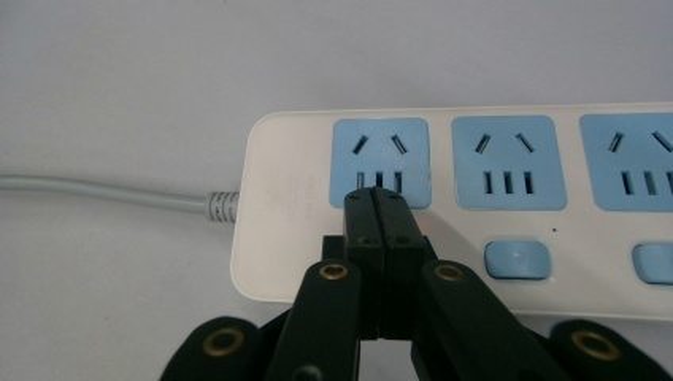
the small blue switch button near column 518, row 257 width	11 mm.
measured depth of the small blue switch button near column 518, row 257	102 mm.
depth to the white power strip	98 mm.
